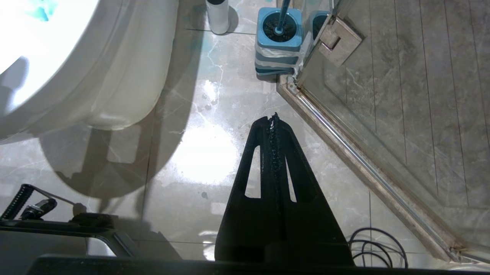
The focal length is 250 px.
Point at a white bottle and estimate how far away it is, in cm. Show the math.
Pixel: (218, 17)
Endpoints: (208, 17), (228, 16)
Span in pixels = sqrt((228 - 208)**2 + (17 - 16)**2) = 20 px
Actual span ~ 5.4 cm
Distance from the camera = focal length * actual span / span in pixels = 250 * 5.4 / 20 = 67.5 cm
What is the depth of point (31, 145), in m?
0.645
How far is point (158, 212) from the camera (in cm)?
62.4
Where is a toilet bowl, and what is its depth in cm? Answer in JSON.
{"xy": [85, 56], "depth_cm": 26.7}
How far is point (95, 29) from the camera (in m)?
0.264
